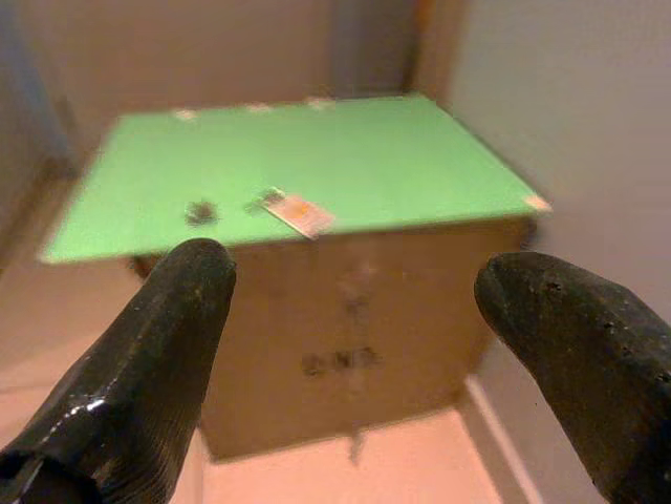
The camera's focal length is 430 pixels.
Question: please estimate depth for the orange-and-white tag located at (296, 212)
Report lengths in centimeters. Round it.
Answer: 53 centimeters.

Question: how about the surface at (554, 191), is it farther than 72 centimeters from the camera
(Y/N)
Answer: N.

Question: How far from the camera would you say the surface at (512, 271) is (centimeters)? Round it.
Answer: 9 centimeters.

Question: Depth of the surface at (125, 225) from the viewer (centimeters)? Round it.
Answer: 51 centimeters.

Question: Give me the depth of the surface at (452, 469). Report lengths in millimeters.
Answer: 823 millimeters.

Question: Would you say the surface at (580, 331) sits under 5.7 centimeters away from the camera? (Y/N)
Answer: N.

